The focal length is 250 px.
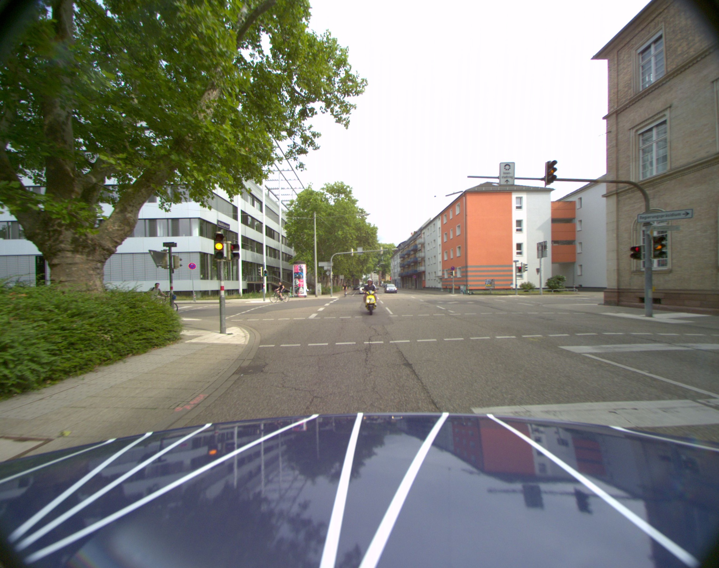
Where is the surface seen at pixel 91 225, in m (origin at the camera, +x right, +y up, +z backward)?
(-5.26, 1.20, -4.93)

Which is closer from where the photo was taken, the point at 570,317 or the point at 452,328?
the point at 452,328

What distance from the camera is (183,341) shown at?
7393mm

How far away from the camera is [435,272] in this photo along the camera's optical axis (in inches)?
1741

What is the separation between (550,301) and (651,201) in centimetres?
816

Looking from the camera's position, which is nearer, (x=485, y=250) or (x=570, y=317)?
(x=570, y=317)

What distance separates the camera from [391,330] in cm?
867

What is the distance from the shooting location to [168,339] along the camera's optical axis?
20.6ft

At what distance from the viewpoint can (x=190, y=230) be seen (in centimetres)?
2773

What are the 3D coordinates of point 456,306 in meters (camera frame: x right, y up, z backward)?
(5.83, -1.19, -15.41)

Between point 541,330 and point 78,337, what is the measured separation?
1072 cm

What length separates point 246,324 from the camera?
11.0 metres

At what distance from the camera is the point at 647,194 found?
38.3 feet

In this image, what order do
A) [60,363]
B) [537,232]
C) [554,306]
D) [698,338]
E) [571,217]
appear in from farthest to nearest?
[571,217] → [537,232] → [554,306] → [698,338] → [60,363]

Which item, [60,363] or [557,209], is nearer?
[60,363]

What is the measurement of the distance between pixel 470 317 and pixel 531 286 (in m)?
21.2

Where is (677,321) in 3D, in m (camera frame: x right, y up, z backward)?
(11.63, -1.25, -9.27)

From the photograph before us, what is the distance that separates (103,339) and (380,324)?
7.64 meters

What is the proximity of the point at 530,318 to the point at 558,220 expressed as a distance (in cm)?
3162

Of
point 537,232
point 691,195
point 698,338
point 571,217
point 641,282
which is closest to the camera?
point 698,338

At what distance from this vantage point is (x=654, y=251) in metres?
9.59

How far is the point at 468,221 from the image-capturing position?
30.0 m

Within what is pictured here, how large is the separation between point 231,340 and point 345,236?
107ft
